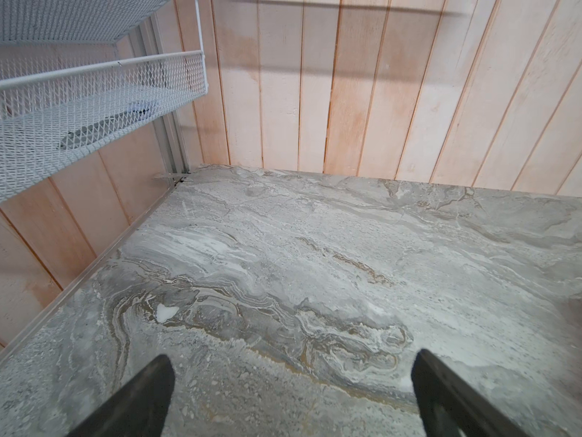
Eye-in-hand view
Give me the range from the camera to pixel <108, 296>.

Maybe 0.243 m.

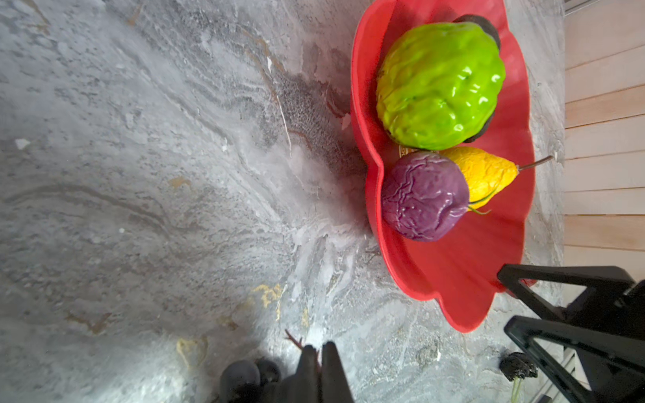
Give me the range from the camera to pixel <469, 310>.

Maybe 0.196 m.

